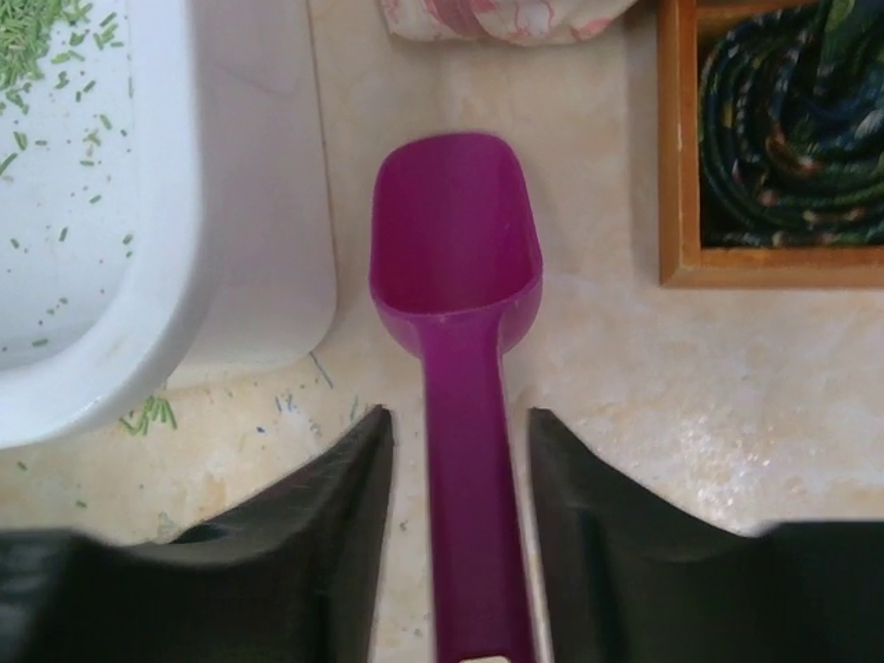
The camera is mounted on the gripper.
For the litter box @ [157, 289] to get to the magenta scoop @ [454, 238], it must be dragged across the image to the right.
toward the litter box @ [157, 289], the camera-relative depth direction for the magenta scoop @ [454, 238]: closer
